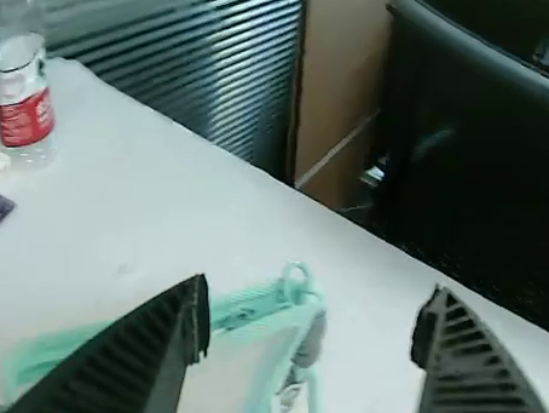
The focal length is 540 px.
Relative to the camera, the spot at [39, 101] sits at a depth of 53 centimetres.
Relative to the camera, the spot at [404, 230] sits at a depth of 76 centimetres.
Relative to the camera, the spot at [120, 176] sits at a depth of 58 centimetres.
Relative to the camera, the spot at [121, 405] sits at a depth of 9 centimetres.
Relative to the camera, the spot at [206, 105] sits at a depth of 115 centimetres.
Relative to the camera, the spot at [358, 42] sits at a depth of 128 centimetres.
